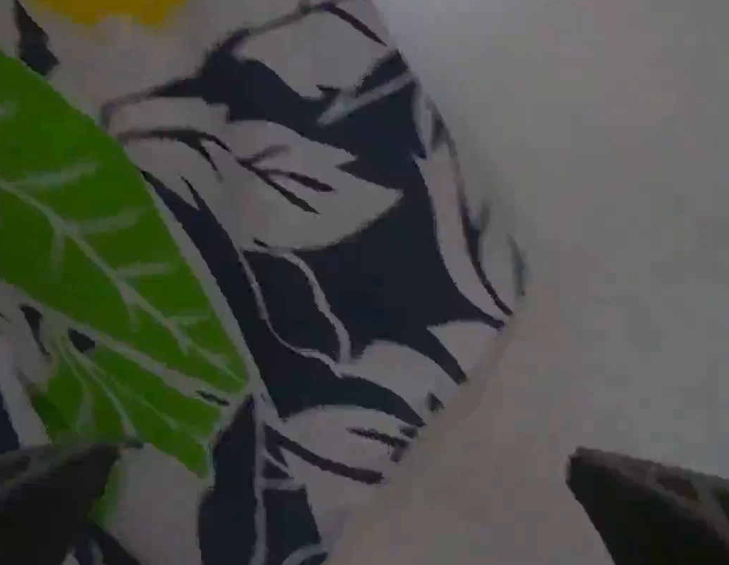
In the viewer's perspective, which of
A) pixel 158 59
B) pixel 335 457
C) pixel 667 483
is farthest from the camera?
pixel 335 457

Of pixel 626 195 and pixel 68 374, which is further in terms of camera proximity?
pixel 626 195

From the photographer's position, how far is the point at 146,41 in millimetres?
244

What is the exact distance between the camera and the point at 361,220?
0.995 ft

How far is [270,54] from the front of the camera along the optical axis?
0.299 meters

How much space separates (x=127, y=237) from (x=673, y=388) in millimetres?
320

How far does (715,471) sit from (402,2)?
324mm

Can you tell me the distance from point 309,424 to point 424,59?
20.0cm

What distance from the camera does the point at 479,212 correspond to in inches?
12.67

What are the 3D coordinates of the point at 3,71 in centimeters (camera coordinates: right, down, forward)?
(-9.7, -5.7, 17.6)

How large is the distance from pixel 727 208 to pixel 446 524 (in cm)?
24.4

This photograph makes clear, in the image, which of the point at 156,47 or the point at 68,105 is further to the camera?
the point at 156,47

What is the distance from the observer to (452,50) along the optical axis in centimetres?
35.9

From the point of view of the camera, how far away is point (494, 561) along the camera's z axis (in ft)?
1.388

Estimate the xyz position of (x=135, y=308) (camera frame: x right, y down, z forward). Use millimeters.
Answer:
(-72, 8, 215)

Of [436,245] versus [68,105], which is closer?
[68,105]

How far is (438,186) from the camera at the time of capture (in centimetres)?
31.2

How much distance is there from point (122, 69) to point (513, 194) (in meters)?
0.221

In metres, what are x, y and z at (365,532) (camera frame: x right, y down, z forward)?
(0.002, 0.155, 0.425)

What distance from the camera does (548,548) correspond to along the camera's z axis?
419mm

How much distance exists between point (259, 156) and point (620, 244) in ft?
0.677

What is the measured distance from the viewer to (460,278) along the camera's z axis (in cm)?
31.2

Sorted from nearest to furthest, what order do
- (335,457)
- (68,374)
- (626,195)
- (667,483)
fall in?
(667,483) < (68,374) < (335,457) < (626,195)
